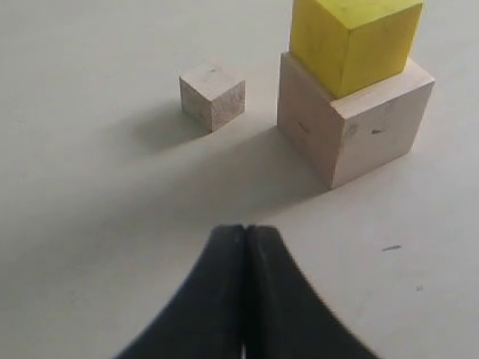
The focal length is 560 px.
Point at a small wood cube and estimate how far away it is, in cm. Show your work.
Pixel: (212, 95)
Edge pixels: (185, 74), (238, 114)
Span in pixels = √((238 - 185)² + (114 - 74)²) = 66 px
Physical span ≈ 5.6 cm
Depth = focal length × physical span / span in pixels = 560 × 5.6 / 66 = 47.5 cm
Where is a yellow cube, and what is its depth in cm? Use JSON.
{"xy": [354, 15], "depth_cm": 35.2}
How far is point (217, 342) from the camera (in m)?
0.07
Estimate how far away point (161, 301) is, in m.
0.37
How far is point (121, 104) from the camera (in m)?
0.49
